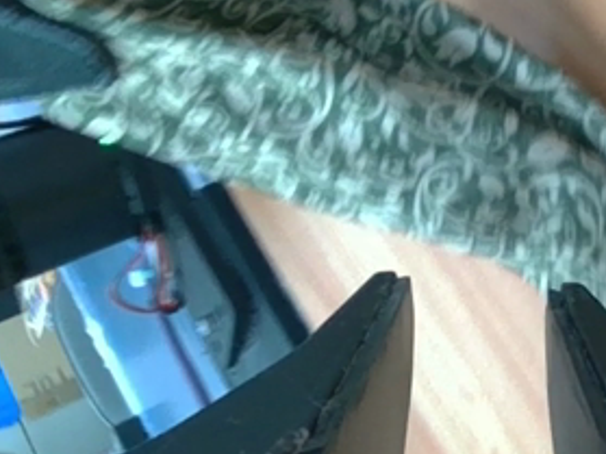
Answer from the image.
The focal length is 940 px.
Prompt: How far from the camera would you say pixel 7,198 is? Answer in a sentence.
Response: From where the picture was taken, pixel 7,198 is about 41.0cm away.

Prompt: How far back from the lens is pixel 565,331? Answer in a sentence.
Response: Looking through the camera, pixel 565,331 is about 11.1cm away.

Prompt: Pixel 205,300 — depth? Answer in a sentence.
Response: The depth of pixel 205,300 is 42.8cm.

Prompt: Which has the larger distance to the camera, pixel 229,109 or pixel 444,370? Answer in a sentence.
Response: Of pixel 229,109 and pixel 444,370, the one with the larger depth is pixel 444,370.

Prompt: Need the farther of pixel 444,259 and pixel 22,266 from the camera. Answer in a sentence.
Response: As for pixel 444,259 and pixel 22,266, the farther away is pixel 22,266.

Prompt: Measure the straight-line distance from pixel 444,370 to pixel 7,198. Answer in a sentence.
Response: The 3D distance between pixel 444,370 and pixel 7,198 comes to 22.8cm.

